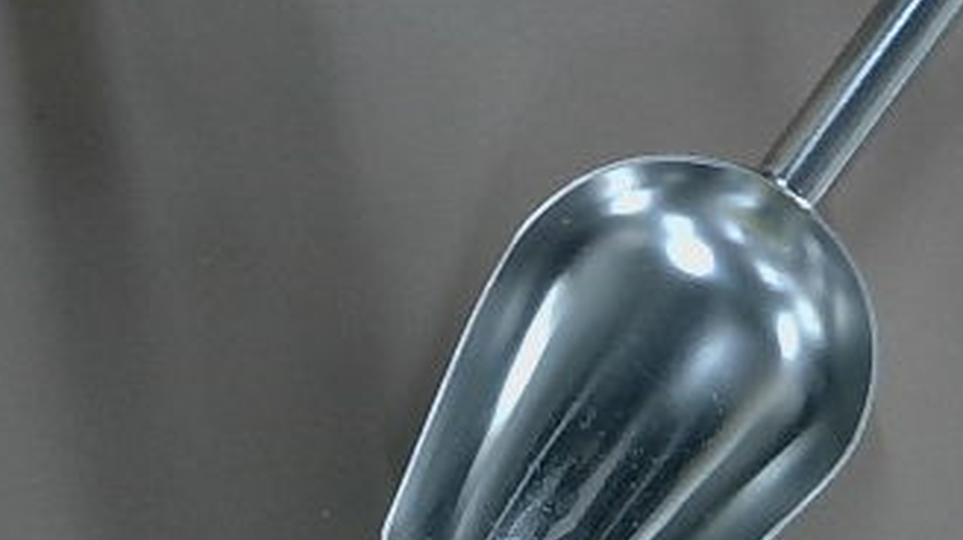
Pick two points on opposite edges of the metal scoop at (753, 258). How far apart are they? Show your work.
True size: about 7.8 cm
Edges: (650, 155), (874, 380)
Size in pixels = sqrt((874 - 650)^2 + (380 - 155)^2) = 317 px
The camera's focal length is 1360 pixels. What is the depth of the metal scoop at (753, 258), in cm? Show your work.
Distance from the camera = focal length * true size / size in pixels = 1360 * 7.8 / 317 = 33.5 cm
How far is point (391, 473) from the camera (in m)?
0.376
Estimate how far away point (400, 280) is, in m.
0.379
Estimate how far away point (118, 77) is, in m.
0.384
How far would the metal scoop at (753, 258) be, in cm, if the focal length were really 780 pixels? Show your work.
Distance from the camera = focal length * true size / size in pixels = 780 * 7.8 / 317 = 19.2 cm
